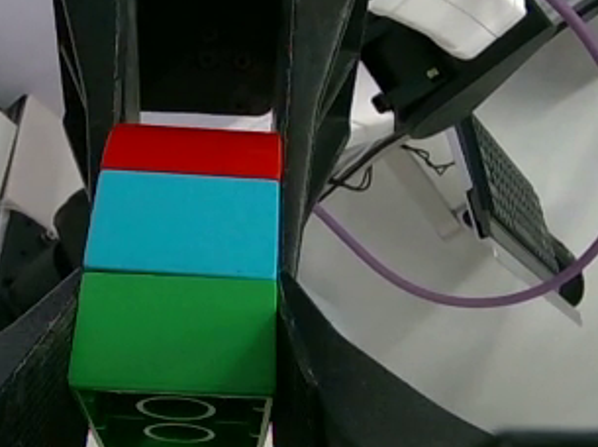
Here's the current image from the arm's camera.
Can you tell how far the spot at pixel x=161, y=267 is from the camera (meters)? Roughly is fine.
0.12 meters or so.
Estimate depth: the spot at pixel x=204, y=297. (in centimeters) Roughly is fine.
12 centimeters, roughly.
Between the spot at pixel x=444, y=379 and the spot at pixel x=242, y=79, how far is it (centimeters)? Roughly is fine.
Roughly 124 centimeters in a straight line.
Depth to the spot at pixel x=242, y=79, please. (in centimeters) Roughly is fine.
Around 22 centimeters.
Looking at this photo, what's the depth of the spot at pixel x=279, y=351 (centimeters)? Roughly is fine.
Maybe 12 centimeters.
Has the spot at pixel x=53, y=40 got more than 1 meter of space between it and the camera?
Nope.
